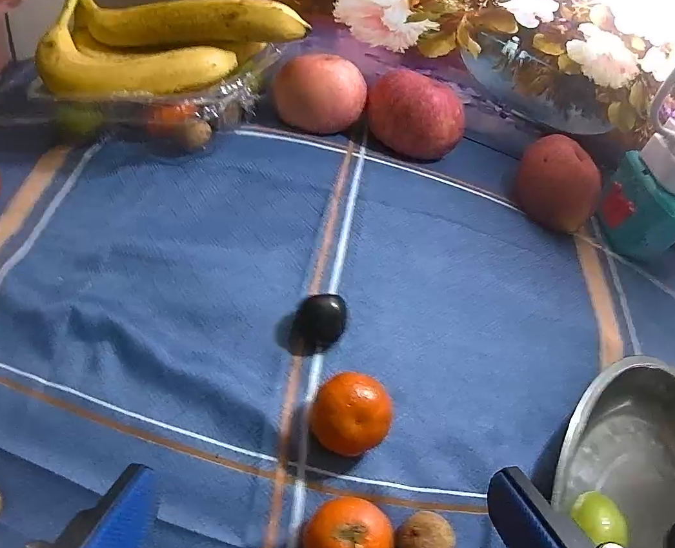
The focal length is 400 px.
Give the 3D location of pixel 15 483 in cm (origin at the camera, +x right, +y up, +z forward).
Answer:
(-15.6, -9.2, 12.3)

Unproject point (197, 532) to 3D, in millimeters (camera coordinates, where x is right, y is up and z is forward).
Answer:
(-60, -108, 135)

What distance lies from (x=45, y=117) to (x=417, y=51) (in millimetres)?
341

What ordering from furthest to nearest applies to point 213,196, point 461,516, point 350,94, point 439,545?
point 350,94 > point 213,196 > point 461,516 > point 439,545

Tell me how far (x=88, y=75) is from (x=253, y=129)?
0.444 feet

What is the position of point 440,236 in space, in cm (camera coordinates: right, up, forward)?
(6.9, 2.6, 26.0)

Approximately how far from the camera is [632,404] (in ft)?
0.698

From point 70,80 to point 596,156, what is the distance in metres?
0.464

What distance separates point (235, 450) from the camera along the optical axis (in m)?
0.160

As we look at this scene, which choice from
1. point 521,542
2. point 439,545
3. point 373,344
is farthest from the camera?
point 373,344

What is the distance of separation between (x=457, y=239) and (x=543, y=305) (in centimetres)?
7.5

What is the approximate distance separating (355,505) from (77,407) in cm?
13.9

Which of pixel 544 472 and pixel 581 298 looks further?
pixel 581 298

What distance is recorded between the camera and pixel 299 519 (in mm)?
147

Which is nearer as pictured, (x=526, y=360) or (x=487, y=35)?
(x=526, y=360)

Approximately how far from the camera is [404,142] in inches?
11.57

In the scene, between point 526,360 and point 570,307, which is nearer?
point 526,360

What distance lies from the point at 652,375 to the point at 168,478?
306 millimetres

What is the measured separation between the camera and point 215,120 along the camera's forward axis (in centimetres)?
26.3

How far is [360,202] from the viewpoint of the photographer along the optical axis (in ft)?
0.862

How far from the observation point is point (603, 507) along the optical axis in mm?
149

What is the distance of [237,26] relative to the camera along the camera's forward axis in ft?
0.767

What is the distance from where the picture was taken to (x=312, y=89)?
0.890 ft
